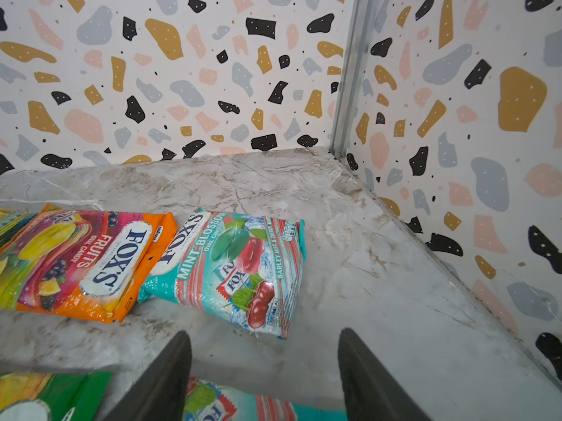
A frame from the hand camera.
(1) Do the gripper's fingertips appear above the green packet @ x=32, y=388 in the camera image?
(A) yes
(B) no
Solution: A
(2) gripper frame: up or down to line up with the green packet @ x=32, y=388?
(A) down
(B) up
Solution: A
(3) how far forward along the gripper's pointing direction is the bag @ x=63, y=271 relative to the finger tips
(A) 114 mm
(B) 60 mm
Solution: A
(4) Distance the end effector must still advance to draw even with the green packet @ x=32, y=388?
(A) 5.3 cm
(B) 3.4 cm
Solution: B
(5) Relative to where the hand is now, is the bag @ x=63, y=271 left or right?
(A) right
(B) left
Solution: B
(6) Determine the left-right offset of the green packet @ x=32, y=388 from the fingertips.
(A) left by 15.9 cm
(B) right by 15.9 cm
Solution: A
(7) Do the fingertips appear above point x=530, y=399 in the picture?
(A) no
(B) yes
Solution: B
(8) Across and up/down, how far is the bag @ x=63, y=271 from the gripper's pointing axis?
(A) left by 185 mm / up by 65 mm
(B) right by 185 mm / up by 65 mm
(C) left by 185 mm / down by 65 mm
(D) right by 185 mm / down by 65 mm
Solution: C
